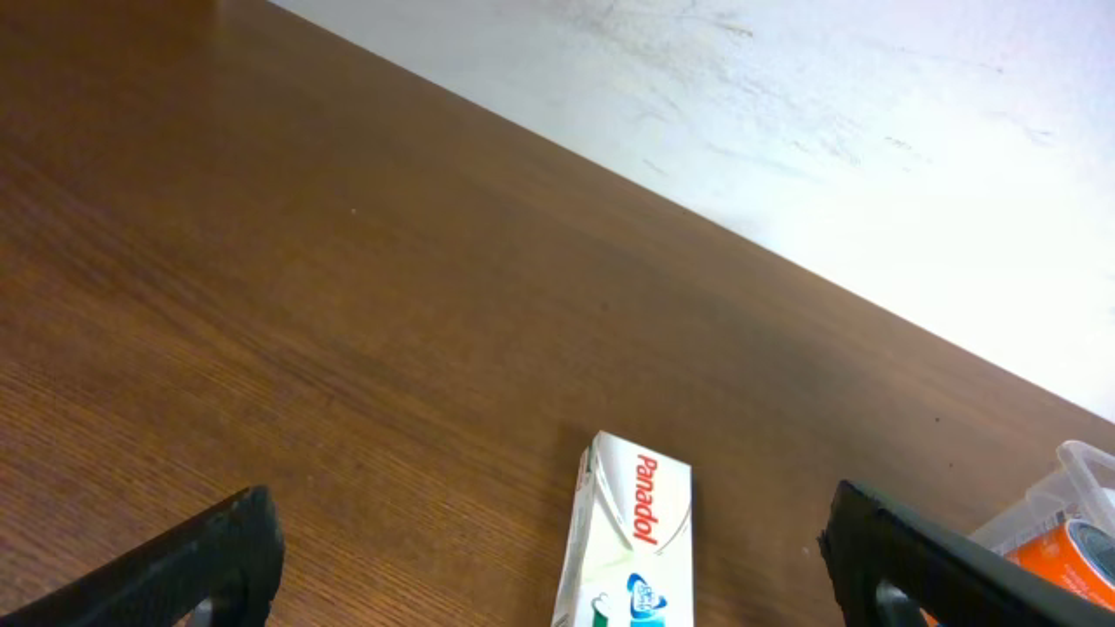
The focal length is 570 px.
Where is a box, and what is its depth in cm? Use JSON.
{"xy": [624, 586], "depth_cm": 22.3}
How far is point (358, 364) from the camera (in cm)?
29.4
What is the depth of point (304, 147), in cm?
42.8
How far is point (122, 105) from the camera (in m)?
0.386
